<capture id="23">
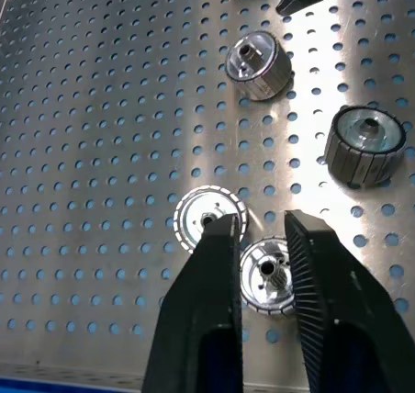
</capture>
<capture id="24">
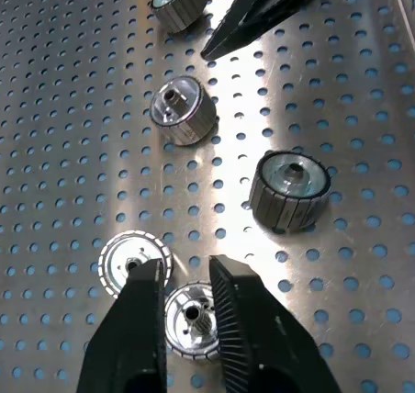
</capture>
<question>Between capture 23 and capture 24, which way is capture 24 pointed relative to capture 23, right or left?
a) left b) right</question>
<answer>b</answer>
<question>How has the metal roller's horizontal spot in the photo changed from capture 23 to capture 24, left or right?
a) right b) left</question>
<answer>b</answer>
